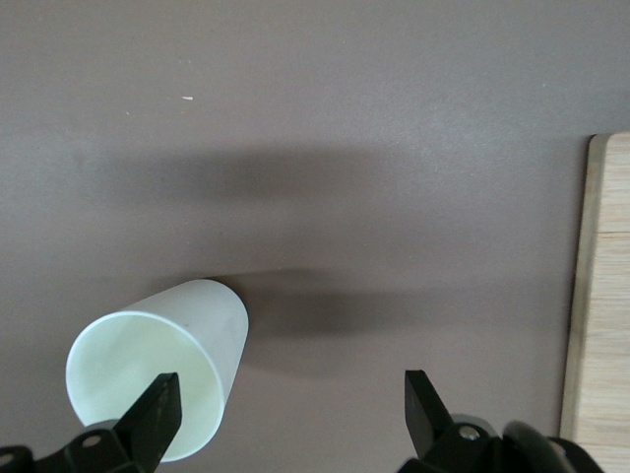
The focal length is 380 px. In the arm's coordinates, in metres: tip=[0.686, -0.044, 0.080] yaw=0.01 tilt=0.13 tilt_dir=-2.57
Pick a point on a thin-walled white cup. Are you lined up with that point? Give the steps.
Thin-walled white cup: at (187, 330)
Where the gripper would land: (312, 309)
Gap right in the picture: about -0.047 m
Gap up in the picture: about 0.018 m, after correcting for the viewing angle (in raw pixels, the point is below the landing spot)
Picture right, in the arm's axes = (cos(yaw), sin(yaw)) = (cos(0.01), sin(0.01)) = (1.000, 0.010)
Picture up, in the arm's axes = (-sin(yaw), cos(yaw)) = (-0.010, 1.000)
Move = gap right * picture right + gap up * picture up = -0.047 * (1.000, 0.010) + 0.018 * (-0.010, 1.000) = (-0.047, 0.018) m
Target = tip + move = (0.686, -0.044) + (-0.047, 0.018) = (0.639, -0.026) m
Distance to move = sqrt((-0.047)^2 + 0.018^2) = 0.050 m
Lined up (within 0.02 m)? 0.050 >= 0.02, so no
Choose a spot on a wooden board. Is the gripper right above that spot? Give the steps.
Wooden board: at (596, 408)
Where the gripper would land: (312, 309)
Gap right in the picture: about 0.169 m
Gap up in the picture: about -0.054 m
Picture right, in the arm's axes = (cos(yaw), sin(yaw)) = (cos(0.01), sin(0.01)) = (1.000, 0.010)
Picture up, in the arm's axes = (-sin(yaw), cos(yaw)) = (-0.010, 1.000)
Move = gap right * picture right + gap up * picture up = 0.169 * (1.000, 0.010) + (-0.054) * (-0.010, 1.000) = (0.170, -0.052) m
Target = tip + move = (0.686, -0.044) + (0.170, -0.052) = (0.856, -0.096) m
Distance to move = sqrt(0.170^2 + (-0.052)^2) = 0.178 m
Lined up (within 0.02 m)? 0.178 >= 0.02, so no
